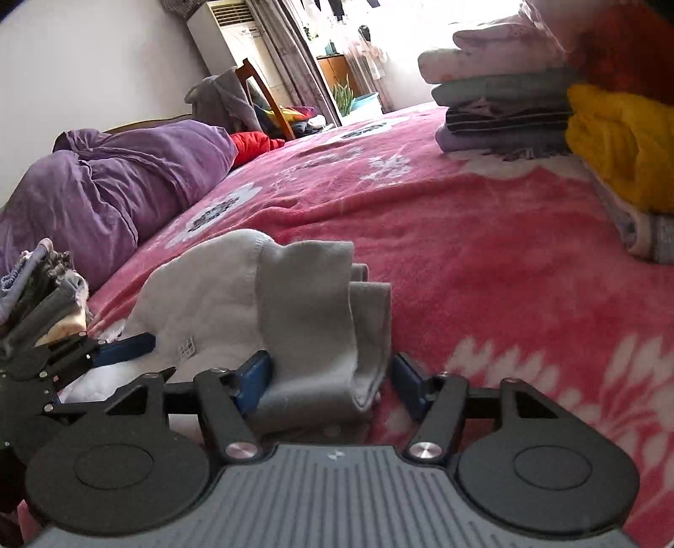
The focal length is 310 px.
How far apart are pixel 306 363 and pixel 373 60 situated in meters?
3.282

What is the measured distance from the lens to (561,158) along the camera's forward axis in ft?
0.753

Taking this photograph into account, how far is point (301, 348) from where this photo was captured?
135mm

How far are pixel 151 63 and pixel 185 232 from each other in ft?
5.688

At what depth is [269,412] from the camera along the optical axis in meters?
0.116

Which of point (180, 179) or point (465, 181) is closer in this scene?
point (465, 181)

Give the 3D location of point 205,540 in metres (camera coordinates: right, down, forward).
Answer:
(-0.020, 0.038, 0.033)

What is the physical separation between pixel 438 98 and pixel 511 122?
94 millimetres

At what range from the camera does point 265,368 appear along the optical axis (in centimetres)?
12.5

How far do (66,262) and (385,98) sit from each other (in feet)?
10.410

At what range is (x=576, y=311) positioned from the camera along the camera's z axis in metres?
0.118

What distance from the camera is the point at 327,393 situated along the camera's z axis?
11.2cm

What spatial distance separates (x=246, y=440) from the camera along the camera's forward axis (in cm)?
6.1

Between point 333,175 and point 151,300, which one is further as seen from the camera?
point 333,175

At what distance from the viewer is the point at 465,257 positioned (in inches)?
7.25

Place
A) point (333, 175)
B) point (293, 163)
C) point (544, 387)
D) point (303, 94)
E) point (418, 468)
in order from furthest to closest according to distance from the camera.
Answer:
point (303, 94) → point (293, 163) → point (333, 175) → point (544, 387) → point (418, 468)

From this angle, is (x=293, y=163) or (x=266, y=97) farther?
(x=266, y=97)

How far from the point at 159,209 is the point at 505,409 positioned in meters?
0.881

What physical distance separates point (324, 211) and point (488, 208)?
15.5cm

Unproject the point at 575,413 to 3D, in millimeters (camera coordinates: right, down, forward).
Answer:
(92, 49, 86)

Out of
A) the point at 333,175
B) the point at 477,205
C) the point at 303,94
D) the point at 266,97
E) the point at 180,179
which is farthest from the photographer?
the point at 303,94

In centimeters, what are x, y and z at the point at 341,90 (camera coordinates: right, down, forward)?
(4.8, -163.9, 227.5)

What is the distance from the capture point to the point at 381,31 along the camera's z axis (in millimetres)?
2271
